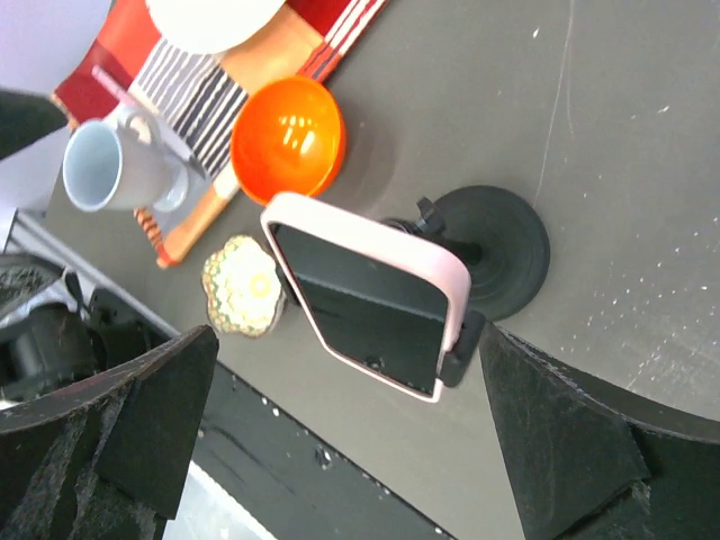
How distant is the pale mug from the gripper fingertips?
(a) 416 millimeters
(b) 231 millimeters
a
Camera view: the orange bowl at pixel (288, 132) left or right of the gripper?
(a) left
(b) right
a
remaining gripper advance to the phone?
(a) 33 millimeters
(b) 66 millimeters
(c) 17 millimeters
c
If the hand keeps moving straight where it points, how far until the fingertips are level with the orange bowl?
(a) 280 millimeters
(b) 133 millimeters
a
